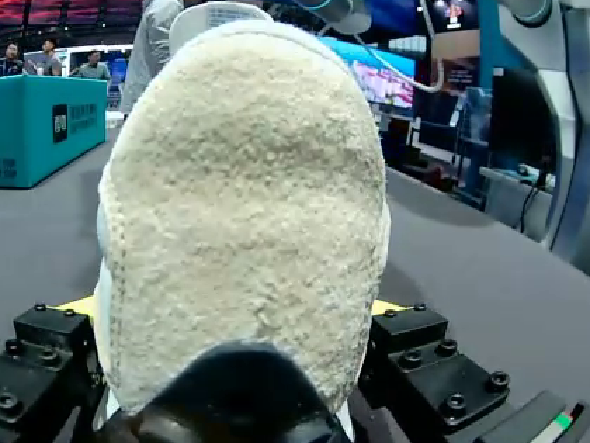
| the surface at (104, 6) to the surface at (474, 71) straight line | 240.2 inches |
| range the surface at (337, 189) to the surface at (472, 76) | 155.5 inches |
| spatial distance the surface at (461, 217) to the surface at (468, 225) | 1.1 inches |
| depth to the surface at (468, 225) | 12.8 inches |
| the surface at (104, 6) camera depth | 139.0 inches |
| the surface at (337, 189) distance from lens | 2.2 inches |
